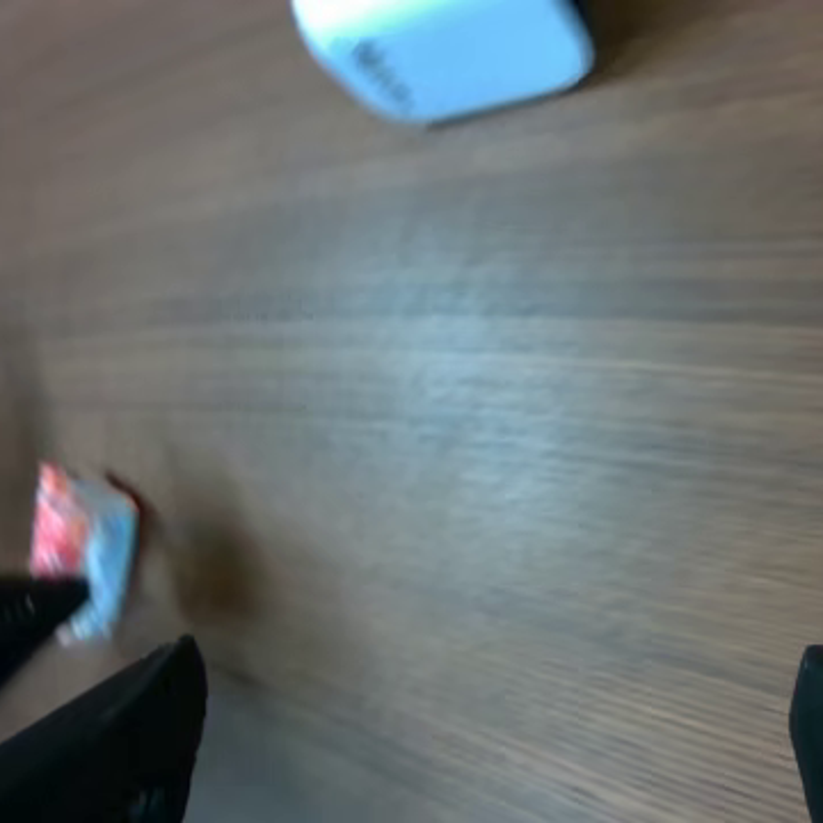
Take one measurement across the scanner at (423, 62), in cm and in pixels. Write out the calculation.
Real size ≈ 9.4 cm
Edges: (318, 62), (595, 62)
Size in the image = 595 - 318 = 277 px
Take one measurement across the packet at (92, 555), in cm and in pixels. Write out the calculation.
Real size ≈ 5.0 cm
Edges: (30, 549), (135, 560)
Size in the image = sqrt((135 - 30)^2 + (560 - 549)^2) = 106 px
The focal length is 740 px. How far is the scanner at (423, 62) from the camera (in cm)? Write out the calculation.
Depth = focal length * real size / size in the image = 740 * 9.4 / 277 = 25.1 cm
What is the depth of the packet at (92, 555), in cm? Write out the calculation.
Depth = focal length * real size / size in the image = 740 * 5.0 / 106 = 34.9 cm
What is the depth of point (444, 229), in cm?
27.6
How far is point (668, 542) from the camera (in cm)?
21.8
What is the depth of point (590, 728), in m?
0.225
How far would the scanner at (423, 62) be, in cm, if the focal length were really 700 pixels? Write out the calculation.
Depth = focal length * real size / size in the image = 700 * 9.4 / 277 = 23.8 cm
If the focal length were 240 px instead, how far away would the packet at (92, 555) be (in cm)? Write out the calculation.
Depth = focal length * real size / size in the image = 240 * 5.0 / 106 = 11.3 cm
